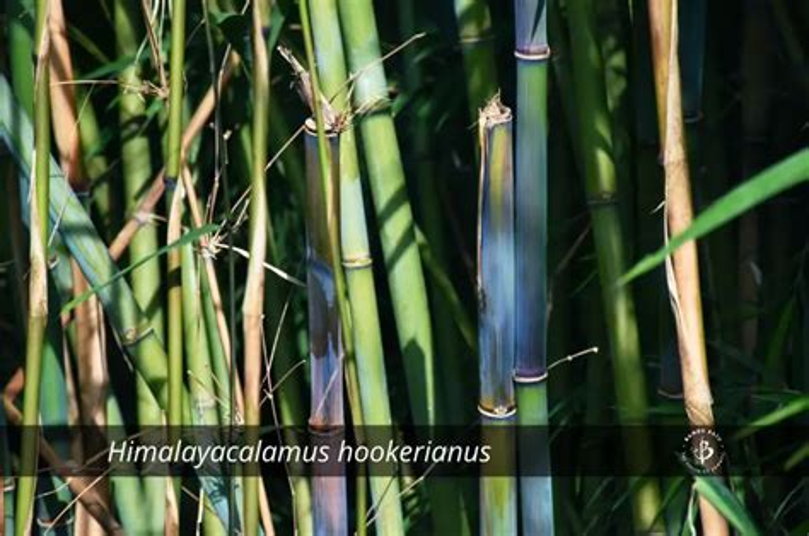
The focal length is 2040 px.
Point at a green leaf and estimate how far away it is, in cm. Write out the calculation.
Pixel: (139, 263)
Edge pixels: (62, 309), (212, 224)
Apparent span = sqrt((212 - 62)^2 + (309 - 224)^2) = 172 px
Real span: about 11.0 cm
Depth = focal length * real span / apparent span = 2040 * 11.0 / 172 = 130.5 cm
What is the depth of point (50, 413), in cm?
161.4
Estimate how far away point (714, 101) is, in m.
1.705
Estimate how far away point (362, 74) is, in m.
1.397
